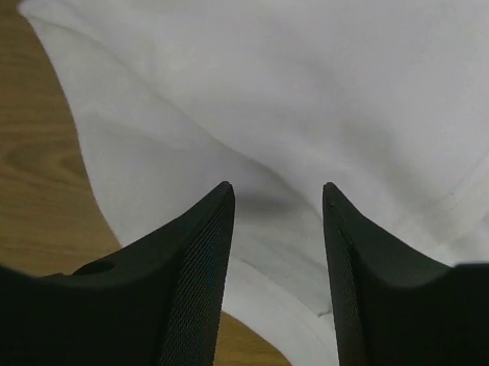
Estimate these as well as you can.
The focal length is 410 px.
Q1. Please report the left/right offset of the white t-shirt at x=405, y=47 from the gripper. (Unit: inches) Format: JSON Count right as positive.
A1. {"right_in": 2.1}

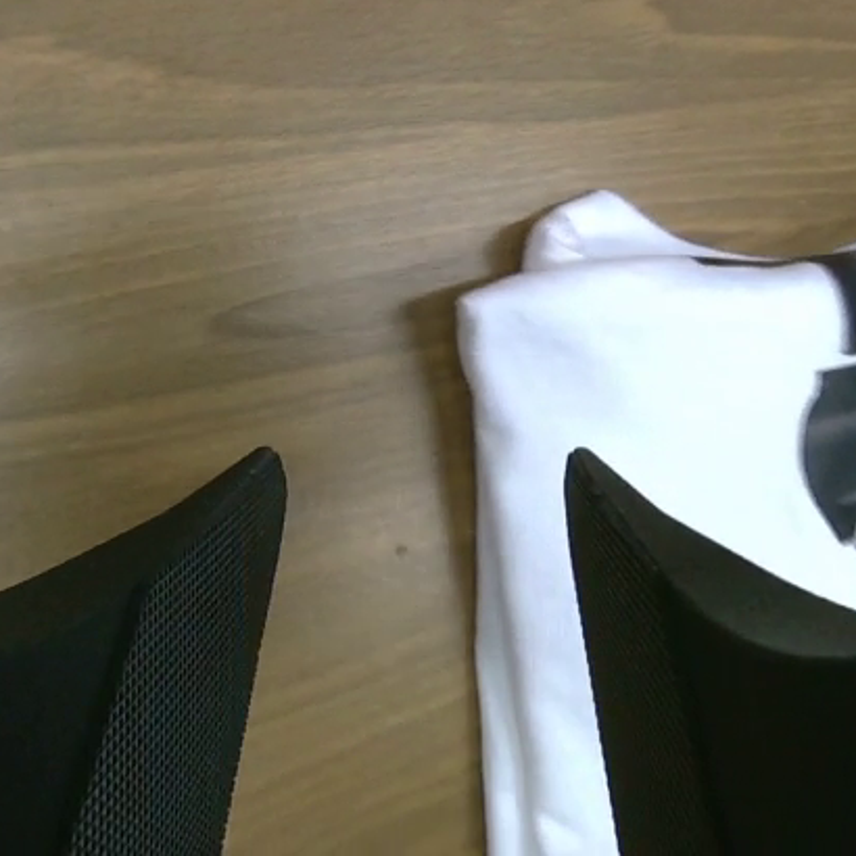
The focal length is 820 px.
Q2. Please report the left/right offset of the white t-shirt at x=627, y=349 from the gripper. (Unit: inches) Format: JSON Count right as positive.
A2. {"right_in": 2.1}

